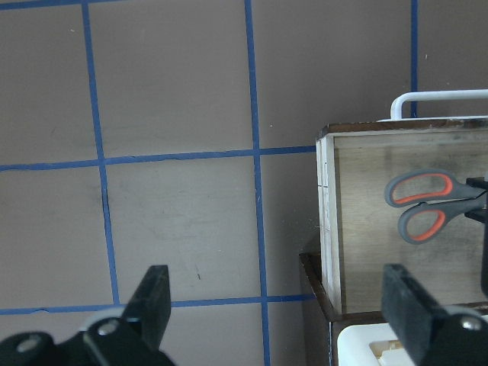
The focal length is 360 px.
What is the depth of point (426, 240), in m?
0.423
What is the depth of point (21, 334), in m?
0.093
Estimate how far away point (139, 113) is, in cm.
54.0
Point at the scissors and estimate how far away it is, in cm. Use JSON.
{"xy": [470, 197], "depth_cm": 38.2}
